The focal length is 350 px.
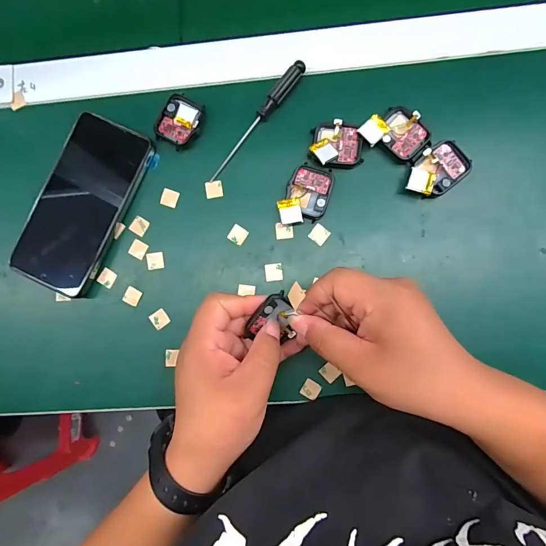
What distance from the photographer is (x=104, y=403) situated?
1.069ft

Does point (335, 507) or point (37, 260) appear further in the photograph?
point (37, 260)

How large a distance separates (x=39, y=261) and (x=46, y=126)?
0.460 feet

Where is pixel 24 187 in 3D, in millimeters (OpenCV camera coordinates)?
(-256, -88, 360)

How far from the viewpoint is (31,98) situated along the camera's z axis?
1.136 feet

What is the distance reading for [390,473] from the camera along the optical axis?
0.24 meters

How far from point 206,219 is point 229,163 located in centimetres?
5.6

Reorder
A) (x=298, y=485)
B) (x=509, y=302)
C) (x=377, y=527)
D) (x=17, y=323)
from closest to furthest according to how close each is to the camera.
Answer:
1. (x=377, y=527)
2. (x=298, y=485)
3. (x=509, y=302)
4. (x=17, y=323)

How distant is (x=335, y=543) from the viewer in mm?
217

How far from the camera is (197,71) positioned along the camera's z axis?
0.44 m

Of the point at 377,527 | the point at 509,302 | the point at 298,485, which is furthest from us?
the point at 509,302

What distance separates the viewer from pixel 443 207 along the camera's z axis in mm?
312

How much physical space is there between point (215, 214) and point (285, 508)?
9.44 inches

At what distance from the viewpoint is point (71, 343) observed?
0.33m

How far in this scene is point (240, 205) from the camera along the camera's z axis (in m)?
0.33

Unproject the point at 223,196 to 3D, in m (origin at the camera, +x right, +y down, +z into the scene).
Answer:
(-0.046, -0.072, 0.327)

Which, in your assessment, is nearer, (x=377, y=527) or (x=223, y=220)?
(x=377, y=527)

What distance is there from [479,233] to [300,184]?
164mm

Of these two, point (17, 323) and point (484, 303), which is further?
point (17, 323)

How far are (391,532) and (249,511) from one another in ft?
0.30

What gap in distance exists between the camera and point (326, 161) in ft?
0.99

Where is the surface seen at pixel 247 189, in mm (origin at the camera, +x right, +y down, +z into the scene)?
(-23, -78, 326)

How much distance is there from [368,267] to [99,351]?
0.26m
